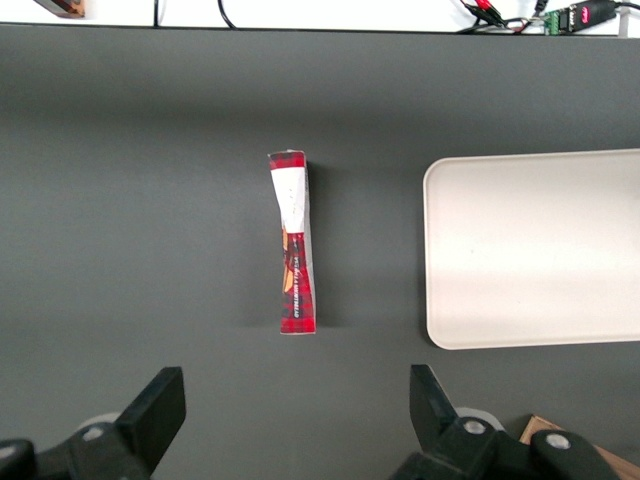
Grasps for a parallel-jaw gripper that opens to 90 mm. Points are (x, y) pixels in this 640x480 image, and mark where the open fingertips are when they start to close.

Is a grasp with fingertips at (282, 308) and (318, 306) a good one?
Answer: No

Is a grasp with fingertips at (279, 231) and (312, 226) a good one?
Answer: Yes

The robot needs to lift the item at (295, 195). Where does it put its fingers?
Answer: [[277, 244], [314, 241]]

